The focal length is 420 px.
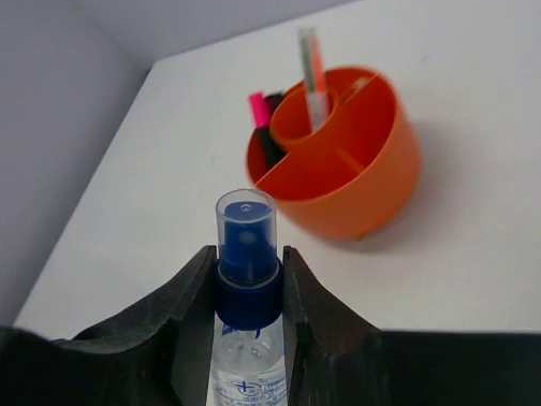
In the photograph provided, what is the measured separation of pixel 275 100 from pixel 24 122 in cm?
53.5

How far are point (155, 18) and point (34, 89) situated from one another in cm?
24.6

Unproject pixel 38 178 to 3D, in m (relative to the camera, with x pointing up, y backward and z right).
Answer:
(0.043, -0.733, -0.410)

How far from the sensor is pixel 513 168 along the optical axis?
14.12 inches

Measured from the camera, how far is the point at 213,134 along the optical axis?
627mm

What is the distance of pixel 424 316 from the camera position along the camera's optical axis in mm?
337

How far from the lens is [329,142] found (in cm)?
34.4

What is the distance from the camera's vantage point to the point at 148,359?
0.209 feet

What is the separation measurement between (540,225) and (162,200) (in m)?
0.47

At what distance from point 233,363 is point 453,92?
0.39 metres

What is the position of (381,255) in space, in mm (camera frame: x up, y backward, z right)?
(-47, -384, 101)

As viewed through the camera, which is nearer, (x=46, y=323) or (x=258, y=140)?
(x=258, y=140)

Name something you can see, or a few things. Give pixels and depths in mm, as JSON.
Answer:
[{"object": "small spray bottle", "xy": [248, 368], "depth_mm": 141}, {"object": "thin pen", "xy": [310, 78], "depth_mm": 350}, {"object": "pink-black highlighter", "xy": [259, 112], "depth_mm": 400}]

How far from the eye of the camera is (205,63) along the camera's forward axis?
2.469ft

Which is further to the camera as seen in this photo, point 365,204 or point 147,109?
point 147,109

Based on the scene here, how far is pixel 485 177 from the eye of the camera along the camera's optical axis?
0.37m

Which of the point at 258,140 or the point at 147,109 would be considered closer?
the point at 258,140

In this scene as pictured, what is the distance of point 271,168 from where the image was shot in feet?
1.34
